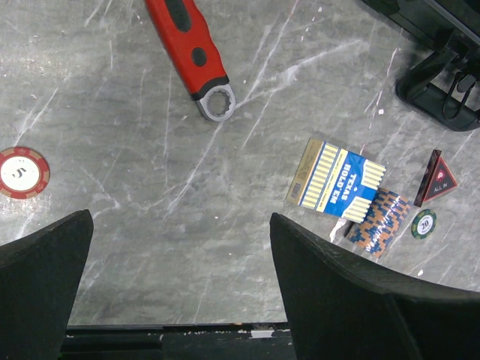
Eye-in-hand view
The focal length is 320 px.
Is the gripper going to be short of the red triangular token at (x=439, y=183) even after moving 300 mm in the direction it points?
no
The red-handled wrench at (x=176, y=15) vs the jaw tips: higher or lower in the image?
In the image, the red-handled wrench at (x=176, y=15) appears higher than the jaw tips.
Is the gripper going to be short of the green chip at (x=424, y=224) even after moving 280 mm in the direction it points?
no
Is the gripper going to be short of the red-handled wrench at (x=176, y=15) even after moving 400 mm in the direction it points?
no
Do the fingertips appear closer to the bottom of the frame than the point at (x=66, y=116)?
Yes.
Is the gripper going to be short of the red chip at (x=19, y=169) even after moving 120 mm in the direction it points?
no
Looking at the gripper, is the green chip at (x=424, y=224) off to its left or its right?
I'd say right.
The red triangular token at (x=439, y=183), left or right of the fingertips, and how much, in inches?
Looks like 11.9 in right.
